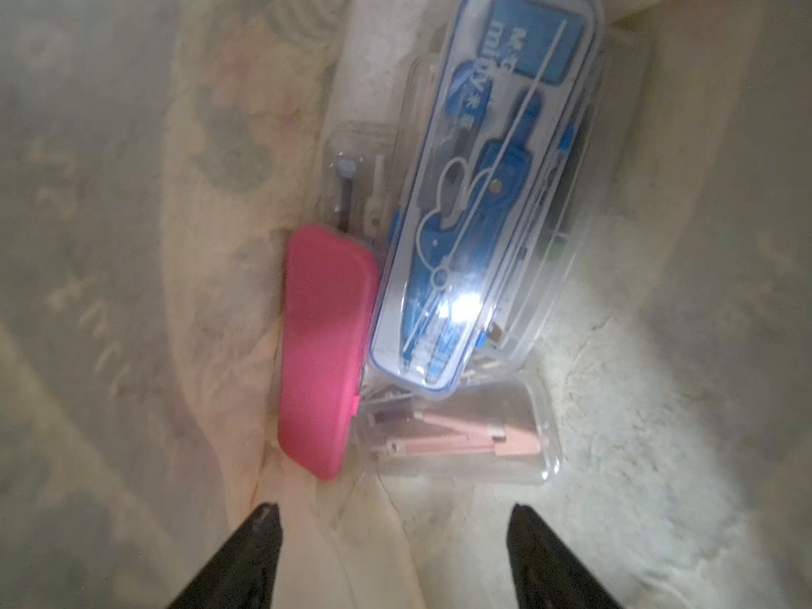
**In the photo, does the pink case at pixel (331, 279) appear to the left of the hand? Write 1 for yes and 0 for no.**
1

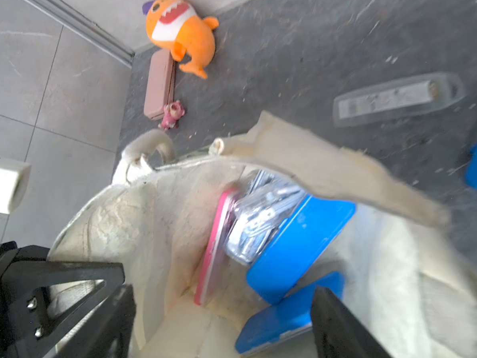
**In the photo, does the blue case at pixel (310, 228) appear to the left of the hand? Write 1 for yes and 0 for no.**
0

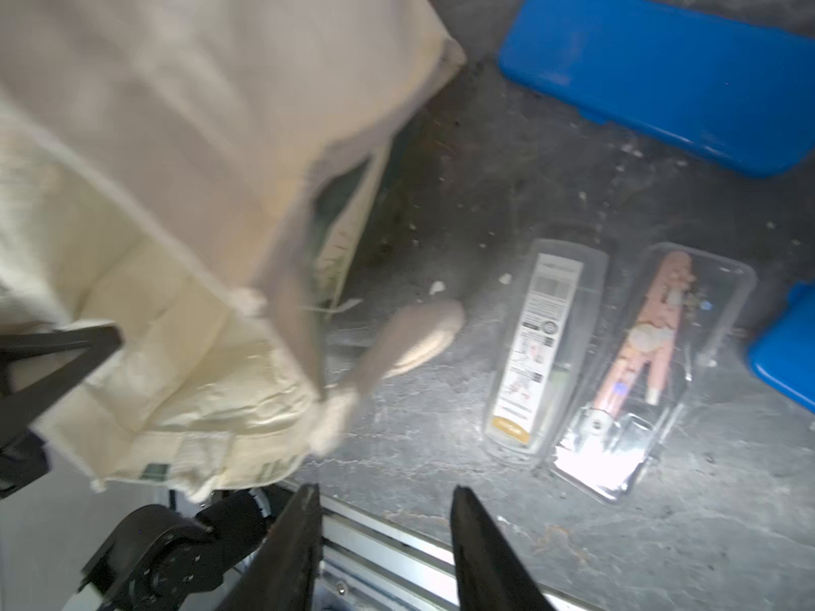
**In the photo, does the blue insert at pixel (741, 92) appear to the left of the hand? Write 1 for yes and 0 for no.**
0

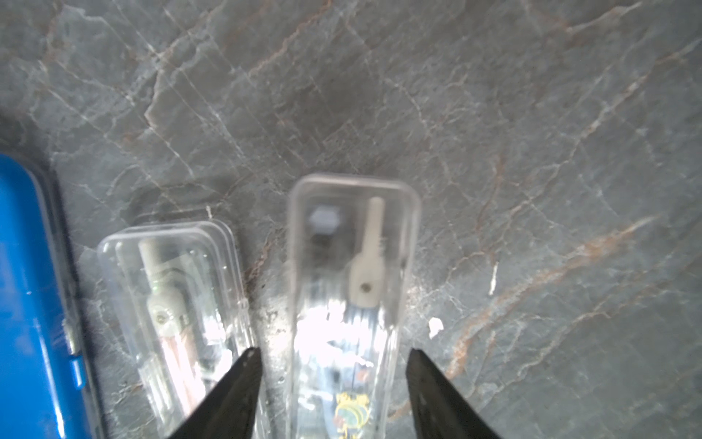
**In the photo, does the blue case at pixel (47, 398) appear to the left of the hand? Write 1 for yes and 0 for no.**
1

